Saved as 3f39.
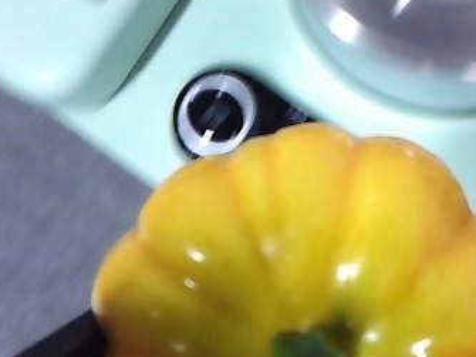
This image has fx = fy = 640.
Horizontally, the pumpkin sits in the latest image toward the right.
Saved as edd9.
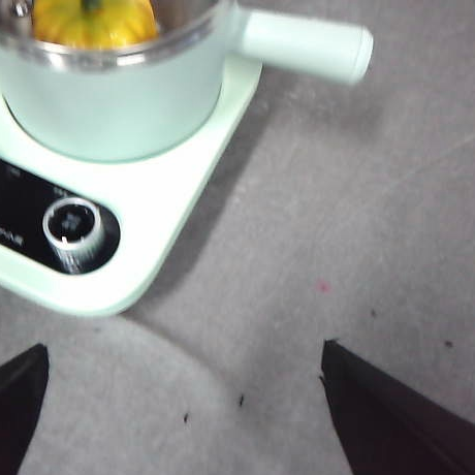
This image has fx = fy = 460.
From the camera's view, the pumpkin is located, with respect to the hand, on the left.
